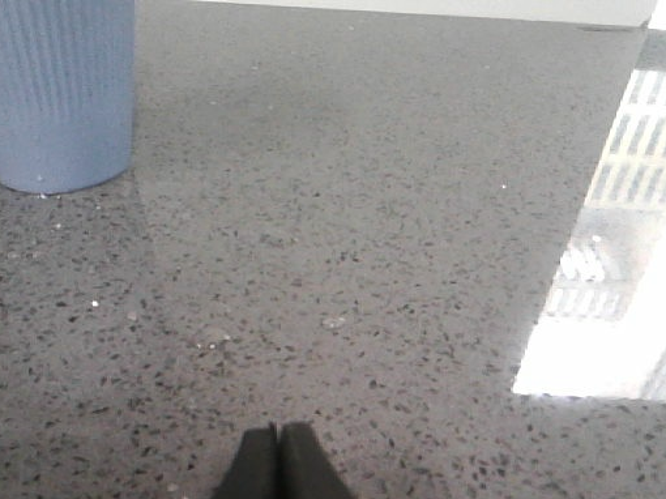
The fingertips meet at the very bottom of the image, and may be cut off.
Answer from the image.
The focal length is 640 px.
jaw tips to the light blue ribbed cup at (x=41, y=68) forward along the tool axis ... 13.7 centimetres.
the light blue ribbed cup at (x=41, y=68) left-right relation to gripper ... Left.
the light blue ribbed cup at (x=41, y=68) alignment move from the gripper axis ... Left: 8.5 centimetres, up: 6.7 centimetres.
